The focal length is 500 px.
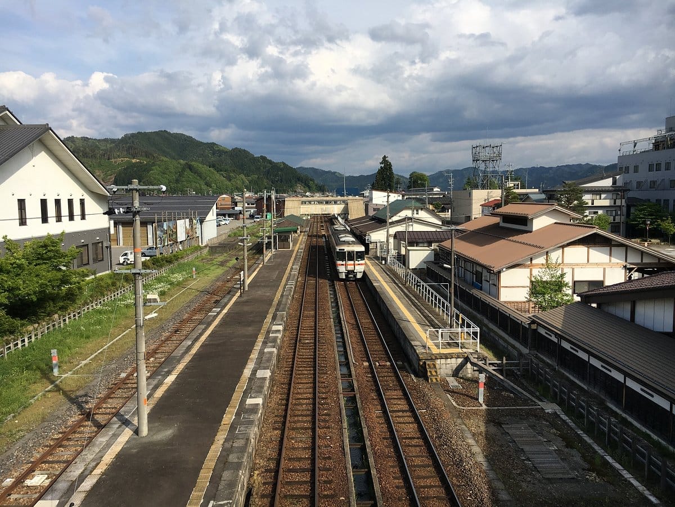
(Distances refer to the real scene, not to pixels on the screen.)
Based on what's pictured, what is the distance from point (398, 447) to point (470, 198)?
167 ft

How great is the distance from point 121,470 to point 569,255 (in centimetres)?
1989

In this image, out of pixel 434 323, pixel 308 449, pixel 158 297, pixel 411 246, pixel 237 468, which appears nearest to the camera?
pixel 237 468

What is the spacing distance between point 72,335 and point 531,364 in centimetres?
1504

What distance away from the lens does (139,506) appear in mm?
7430

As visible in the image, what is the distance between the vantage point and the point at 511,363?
1639 centimetres

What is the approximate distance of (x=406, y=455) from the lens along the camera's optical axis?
10.4 meters

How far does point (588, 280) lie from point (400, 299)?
8500 mm

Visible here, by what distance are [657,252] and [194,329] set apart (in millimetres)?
19897

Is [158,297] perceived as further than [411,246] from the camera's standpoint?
No

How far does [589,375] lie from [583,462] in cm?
415

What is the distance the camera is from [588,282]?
22391 mm

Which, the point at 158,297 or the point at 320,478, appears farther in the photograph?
the point at 158,297

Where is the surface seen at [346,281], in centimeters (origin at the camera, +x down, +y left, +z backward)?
(190, -62, -3316)

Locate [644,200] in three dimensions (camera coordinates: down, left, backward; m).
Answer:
(-5.71, -33.36, -53.72)

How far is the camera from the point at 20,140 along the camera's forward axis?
2136cm

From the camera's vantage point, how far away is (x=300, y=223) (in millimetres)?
53750

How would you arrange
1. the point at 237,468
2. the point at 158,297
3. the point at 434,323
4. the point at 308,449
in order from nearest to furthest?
the point at 237,468, the point at 308,449, the point at 434,323, the point at 158,297

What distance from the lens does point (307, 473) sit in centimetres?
956

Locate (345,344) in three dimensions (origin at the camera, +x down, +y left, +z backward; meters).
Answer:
(3.49, -0.29, -19.03)

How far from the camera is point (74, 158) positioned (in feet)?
80.8

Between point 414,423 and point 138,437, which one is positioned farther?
point 414,423

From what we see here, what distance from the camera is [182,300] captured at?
24.1m
